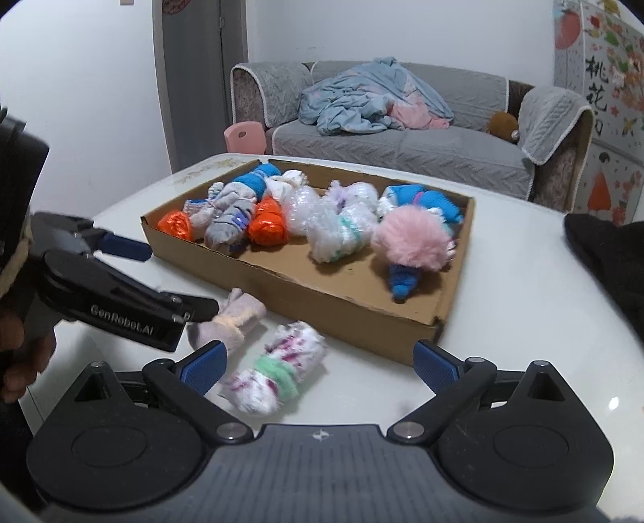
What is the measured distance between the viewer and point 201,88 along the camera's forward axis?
5.822ft

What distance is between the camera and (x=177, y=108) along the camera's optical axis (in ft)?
6.203

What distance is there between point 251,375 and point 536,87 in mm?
1653

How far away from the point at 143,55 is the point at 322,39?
1.107m

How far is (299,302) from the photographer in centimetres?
21.3

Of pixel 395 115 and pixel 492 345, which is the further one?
pixel 395 115

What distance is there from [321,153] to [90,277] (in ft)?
4.080

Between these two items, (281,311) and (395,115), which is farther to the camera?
(395,115)

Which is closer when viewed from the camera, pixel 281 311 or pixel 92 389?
pixel 92 389

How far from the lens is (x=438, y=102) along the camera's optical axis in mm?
1328

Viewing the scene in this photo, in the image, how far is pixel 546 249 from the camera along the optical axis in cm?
31.3

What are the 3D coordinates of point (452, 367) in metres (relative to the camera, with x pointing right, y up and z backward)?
(0.047, -0.033, -0.095)

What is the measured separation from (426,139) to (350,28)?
3.357 feet

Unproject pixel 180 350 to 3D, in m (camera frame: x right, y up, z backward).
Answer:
(-0.110, -0.060, -0.214)

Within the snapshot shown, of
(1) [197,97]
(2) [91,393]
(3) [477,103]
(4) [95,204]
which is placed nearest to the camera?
(2) [91,393]

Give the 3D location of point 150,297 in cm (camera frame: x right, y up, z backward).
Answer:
(-9.4, -1.3, -14.9)

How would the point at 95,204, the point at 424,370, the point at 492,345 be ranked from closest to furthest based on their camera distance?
1. the point at 424,370
2. the point at 492,345
3. the point at 95,204

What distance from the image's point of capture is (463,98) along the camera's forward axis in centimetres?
128.5

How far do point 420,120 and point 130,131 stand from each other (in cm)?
141.8

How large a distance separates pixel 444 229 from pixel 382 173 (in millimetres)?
322

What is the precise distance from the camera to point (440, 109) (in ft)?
4.362

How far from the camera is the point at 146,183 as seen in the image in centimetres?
131.7

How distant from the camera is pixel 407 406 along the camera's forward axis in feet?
0.569
